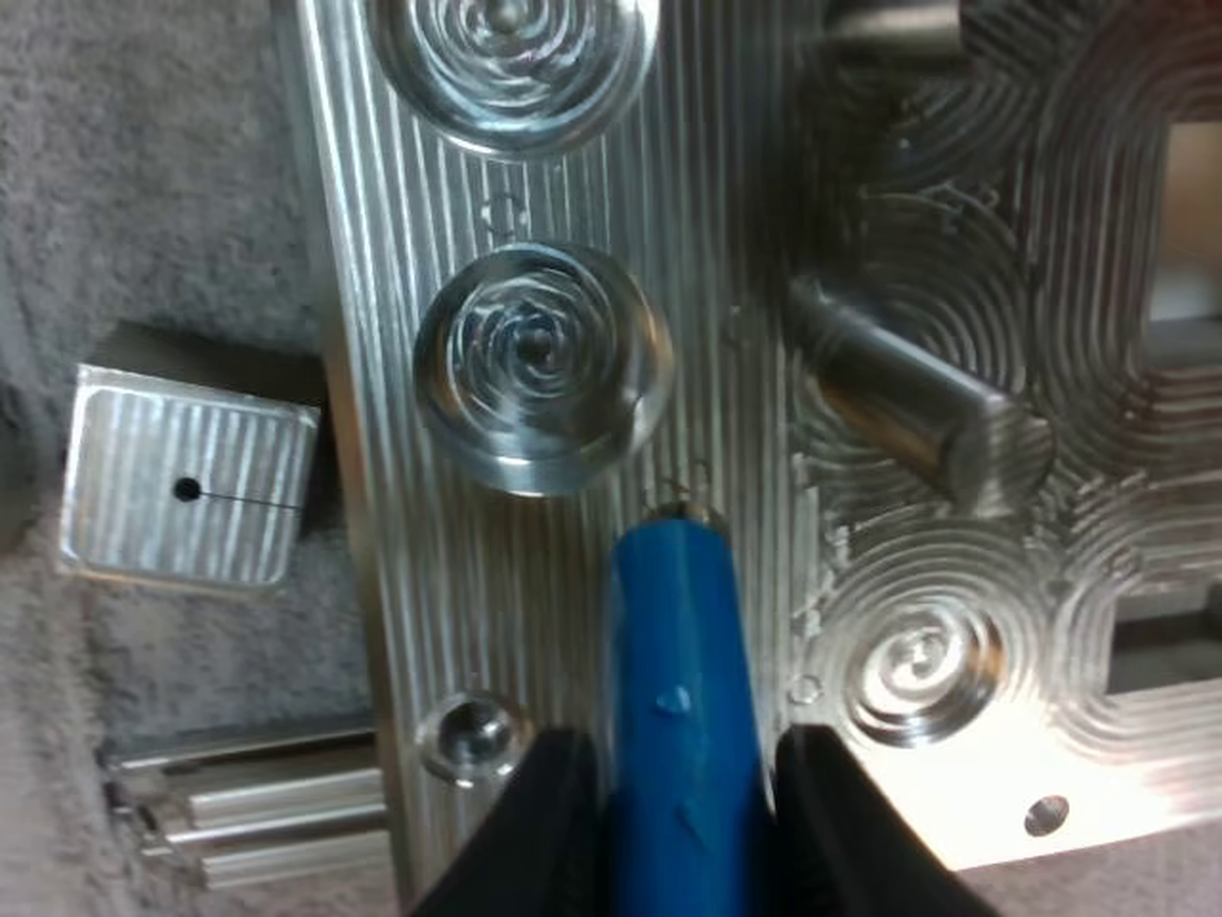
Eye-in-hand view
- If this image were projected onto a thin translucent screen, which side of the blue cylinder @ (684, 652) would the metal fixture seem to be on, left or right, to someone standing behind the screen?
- Right
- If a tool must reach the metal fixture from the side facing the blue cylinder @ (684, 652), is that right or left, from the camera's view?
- Right
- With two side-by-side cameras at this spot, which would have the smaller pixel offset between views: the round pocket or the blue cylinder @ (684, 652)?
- The round pocket
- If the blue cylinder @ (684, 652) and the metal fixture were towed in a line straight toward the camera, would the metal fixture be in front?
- No
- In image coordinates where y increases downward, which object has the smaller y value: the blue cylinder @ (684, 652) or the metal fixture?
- The metal fixture
